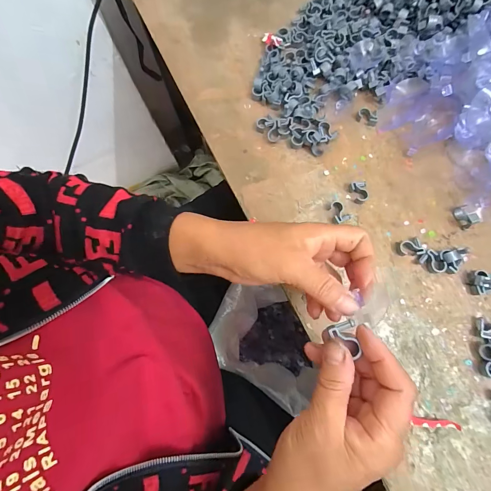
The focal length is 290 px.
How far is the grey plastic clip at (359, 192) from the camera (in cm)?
33.3
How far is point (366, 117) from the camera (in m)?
0.351
